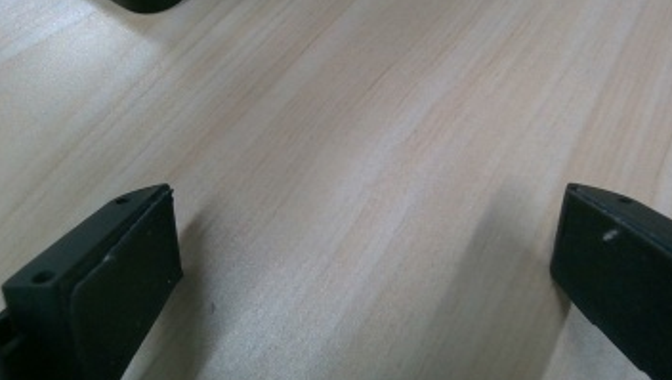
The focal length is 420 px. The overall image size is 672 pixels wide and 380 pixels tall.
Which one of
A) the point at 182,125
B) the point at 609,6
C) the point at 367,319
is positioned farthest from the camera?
the point at 609,6

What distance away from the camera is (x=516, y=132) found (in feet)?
0.39

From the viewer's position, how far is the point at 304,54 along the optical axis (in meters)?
0.13

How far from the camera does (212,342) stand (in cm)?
9.2

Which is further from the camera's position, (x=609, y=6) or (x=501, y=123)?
(x=609, y=6)

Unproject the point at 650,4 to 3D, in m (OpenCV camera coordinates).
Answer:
(0.109, -0.065, 0.144)

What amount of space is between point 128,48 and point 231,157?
0.05m

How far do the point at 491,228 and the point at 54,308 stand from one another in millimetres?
93

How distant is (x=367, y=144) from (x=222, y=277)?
0.05 metres

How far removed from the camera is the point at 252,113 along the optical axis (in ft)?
0.39

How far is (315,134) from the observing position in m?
0.12

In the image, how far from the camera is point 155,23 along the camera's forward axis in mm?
132

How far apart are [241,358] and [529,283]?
0.07 m

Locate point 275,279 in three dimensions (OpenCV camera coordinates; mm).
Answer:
(-14, 21, 99)

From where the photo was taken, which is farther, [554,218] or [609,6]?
[609,6]

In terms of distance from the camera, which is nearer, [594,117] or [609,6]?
[594,117]

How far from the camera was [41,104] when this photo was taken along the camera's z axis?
117mm

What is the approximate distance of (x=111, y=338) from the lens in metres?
0.07

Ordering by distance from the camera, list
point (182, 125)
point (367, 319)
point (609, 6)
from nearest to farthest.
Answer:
1. point (367, 319)
2. point (182, 125)
3. point (609, 6)

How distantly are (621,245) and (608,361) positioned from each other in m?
0.04

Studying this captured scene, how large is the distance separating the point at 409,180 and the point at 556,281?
1.66 inches

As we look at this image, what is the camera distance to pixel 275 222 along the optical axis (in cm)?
10.5

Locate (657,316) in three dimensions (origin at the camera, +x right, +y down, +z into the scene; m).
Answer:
(0.050, 0.019, 0.065)
